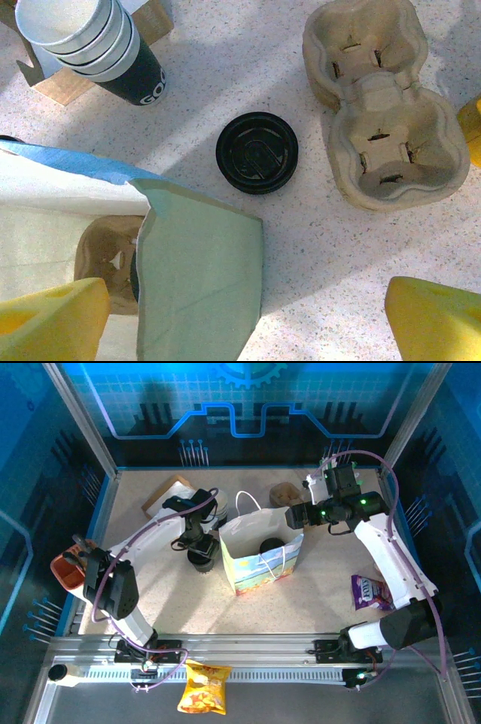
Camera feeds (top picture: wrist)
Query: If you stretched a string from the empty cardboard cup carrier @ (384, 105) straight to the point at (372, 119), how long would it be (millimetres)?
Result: 16 mm
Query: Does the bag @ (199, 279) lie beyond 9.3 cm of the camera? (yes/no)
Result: yes
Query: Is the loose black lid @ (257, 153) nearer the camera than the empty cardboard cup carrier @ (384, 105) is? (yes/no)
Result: no
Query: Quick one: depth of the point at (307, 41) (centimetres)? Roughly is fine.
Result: 29 cm
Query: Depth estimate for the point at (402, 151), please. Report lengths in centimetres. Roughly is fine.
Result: 29 cm
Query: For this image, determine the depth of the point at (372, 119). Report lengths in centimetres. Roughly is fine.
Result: 28 cm
